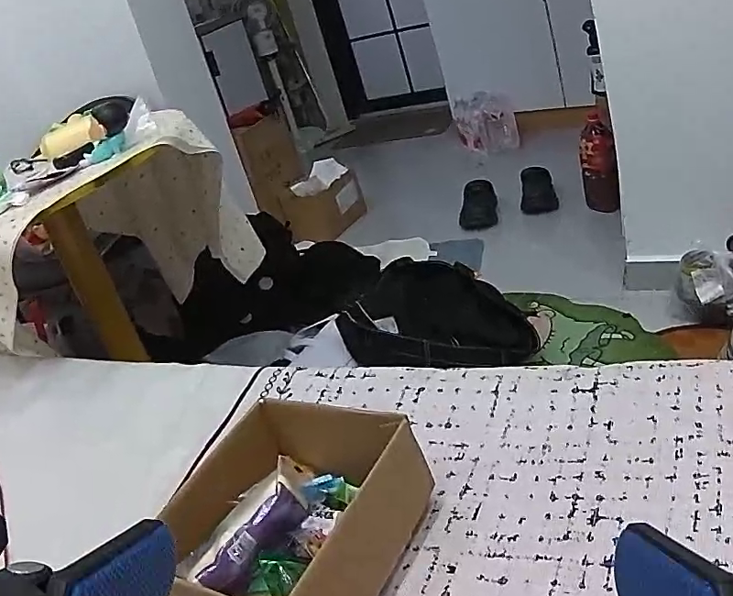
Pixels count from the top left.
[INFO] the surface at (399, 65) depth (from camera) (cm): 332
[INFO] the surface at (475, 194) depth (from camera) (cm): 206
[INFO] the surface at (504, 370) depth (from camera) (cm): 69
